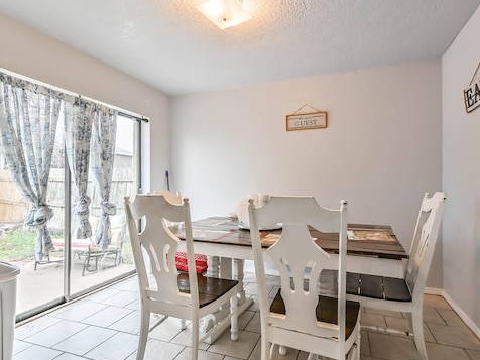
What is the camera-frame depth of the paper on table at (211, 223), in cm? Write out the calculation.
Edges: (192, 223), (231, 221)
True size across the line of sight ≈ 37.2 cm
Size in the image = √((231 − 192)² + (223 − 221)²) = 39 px
Focal length ≈ 250 px
Distance = focal length × true size ÷ size in the image = 250 × 37.2 ÷ 39 = 238.5 cm
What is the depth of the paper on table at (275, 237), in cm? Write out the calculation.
Edges: (261, 243), (316, 237)
True size across the line of sight ≈ 37.1 cm
Size in the image = √((316 − 261)² + (243 − 237)²) = 55 px
Distance = focal length × true size ÷ size in the image = 250 × 37.1 ÷ 55 = 168.6 cm
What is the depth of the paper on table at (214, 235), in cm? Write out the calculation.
Edges: (192, 231), (231, 233)
True size across the line of sight ≈ 29.2 cm
Size in the image = √((231 − 192)² + (233 − 231)²) = 39 px
Distance = focal length × true size ÷ size in the image = 250 × 29.2 ÷ 39 = 187.2 cm
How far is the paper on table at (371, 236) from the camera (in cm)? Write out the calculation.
Edges: (347, 235), (393, 237)
True size across the line of sight ≈ 32.6 cm
Size in the image = √((393 − 347)² + (237 − 235)²) = 46 px
Distance = focal length × true size ÷ size in the image = 250 × 32.6 ÷ 46 = 177.2 cm
